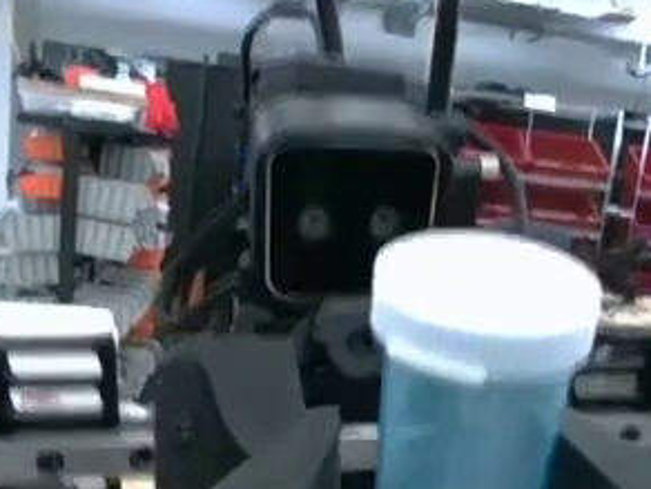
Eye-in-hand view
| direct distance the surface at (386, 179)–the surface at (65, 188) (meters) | 2.6 |
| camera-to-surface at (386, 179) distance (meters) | 0.2 |
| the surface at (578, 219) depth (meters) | 4.6 |
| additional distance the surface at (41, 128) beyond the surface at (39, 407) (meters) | 2.5 |
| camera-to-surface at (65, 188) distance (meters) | 2.6 |
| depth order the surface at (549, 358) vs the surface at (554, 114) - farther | surface at (554, 114) |
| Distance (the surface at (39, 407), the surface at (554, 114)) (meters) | 4.9 |
